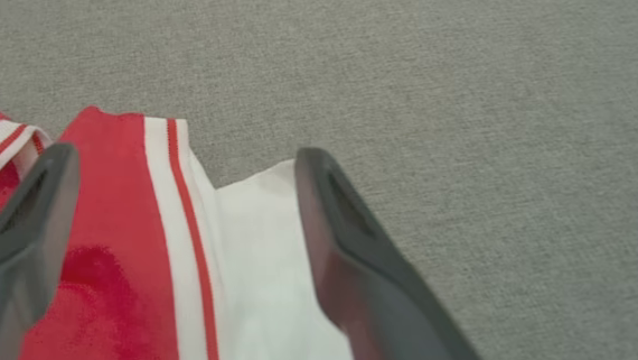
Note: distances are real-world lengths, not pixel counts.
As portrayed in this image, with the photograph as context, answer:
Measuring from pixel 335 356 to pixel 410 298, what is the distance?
0.109 metres

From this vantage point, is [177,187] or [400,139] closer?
[177,187]

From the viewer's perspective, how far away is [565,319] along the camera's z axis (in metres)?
0.202

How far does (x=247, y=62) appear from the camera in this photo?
26.0cm

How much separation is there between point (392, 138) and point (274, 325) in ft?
0.308

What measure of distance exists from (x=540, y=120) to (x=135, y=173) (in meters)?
0.167

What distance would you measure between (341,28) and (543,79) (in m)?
0.090

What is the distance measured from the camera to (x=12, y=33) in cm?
26.7

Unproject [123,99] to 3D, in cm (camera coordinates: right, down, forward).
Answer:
(-8.8, -3.6, 23.9)

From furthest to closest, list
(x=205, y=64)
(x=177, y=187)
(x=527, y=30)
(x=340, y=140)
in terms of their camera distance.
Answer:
(x=527, y=30)
(x=205, y=64)
(x=340, y=140)
(x=177, y=187)

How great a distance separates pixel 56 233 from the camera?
3.31 inches

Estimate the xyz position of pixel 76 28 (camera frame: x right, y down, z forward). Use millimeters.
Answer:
(-129, -81, 272)

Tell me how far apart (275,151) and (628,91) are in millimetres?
155

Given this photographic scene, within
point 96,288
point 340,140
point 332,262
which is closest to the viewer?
point 332,262

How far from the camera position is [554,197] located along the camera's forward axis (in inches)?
9.04

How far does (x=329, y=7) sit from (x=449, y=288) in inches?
6.28

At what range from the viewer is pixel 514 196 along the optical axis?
0.745 feet

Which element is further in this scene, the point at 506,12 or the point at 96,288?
the point at 506,12

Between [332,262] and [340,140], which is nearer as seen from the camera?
[332,262]

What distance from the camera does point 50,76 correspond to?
245 millimetres

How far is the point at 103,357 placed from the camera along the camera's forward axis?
0.495 ft

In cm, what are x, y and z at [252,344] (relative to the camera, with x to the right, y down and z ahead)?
(-2.1, 5.1, 17.9)

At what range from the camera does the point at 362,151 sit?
0.762ft
